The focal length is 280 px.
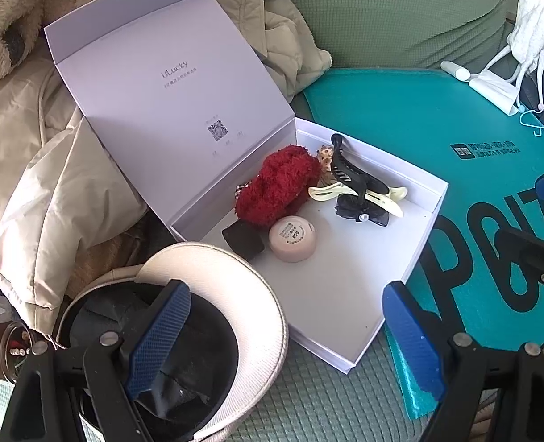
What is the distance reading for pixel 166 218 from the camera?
272mm

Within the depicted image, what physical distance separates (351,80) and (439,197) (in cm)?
36.4

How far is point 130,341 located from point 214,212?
0.255 meters

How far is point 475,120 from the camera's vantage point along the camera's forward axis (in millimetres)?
424

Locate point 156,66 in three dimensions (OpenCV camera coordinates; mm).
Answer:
(-130, -167, 249)

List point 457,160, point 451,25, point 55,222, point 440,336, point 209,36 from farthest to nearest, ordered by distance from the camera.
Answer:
1. point 451,25
2. point 457,160
3. point 209,36
4. point 55,222
5. point 440,336

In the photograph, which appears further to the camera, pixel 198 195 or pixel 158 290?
pixel 198 195

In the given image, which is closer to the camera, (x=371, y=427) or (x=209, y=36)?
(x=371, y=427)

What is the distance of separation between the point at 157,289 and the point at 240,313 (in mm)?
86

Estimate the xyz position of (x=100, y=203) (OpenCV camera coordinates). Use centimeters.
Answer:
(-14.9, -1.3, 20.5)

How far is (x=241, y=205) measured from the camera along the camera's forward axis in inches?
11.53

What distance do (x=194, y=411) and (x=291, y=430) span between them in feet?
0.293

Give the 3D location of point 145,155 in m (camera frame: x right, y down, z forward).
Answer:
(-0.130, -0.065, 0.254)

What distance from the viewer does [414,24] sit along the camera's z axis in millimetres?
495

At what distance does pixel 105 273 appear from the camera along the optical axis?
274 mm

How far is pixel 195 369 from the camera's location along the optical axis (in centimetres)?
19.2

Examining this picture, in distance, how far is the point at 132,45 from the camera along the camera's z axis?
230 millimetres

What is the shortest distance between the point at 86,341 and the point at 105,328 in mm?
34

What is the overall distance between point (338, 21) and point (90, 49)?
532 millimetres

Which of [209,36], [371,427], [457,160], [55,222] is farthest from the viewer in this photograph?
[457,160]

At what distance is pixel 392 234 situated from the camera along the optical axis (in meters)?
0.299

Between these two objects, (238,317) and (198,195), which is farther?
(198,195)

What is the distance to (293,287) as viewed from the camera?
0.920 ft
